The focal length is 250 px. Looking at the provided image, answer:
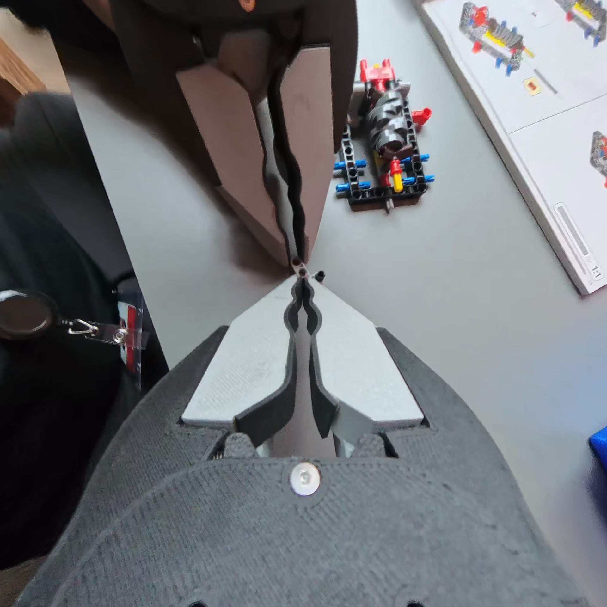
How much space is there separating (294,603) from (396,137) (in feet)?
0.65

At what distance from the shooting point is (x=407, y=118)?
186mm

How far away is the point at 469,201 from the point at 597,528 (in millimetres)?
236

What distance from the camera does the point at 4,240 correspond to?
18.3 centimetres

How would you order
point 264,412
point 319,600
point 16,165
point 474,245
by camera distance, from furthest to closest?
point 16,165 → point 474,245 → point 264,412 → point 319,600

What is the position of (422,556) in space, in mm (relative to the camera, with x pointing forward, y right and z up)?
(41, 19, -40)

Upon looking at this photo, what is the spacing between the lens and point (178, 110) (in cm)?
10.1

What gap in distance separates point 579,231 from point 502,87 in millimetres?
128

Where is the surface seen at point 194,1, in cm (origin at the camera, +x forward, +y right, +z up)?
(8.5, -3.6, 10.1)

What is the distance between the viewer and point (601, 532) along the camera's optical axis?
167mm

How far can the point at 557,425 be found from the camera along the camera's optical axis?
0.17m

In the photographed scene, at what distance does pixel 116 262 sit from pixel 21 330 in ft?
0.41

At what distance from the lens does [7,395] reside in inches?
6.11

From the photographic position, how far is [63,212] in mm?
259

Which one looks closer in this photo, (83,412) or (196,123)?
(196,123)

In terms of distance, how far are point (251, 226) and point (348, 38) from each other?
90 mm

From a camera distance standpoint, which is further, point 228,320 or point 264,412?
point 228,320

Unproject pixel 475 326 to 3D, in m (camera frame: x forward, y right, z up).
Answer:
(0.178, 0.120, -0.016)

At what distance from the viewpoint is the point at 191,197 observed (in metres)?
0.17

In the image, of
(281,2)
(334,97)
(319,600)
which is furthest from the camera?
(334,97)

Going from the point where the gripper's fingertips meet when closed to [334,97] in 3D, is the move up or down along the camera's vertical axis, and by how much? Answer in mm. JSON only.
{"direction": "up", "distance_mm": 81}

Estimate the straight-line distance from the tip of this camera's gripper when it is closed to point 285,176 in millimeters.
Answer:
71

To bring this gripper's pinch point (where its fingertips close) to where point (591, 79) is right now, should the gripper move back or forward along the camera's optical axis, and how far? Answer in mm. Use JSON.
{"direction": "forward", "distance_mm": 59}

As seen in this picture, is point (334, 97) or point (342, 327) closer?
point (342, 327)

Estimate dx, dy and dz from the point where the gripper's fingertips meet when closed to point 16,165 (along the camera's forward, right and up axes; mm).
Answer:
(109, -294, 128)

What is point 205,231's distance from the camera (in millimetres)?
169

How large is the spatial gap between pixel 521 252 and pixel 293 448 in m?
0.21
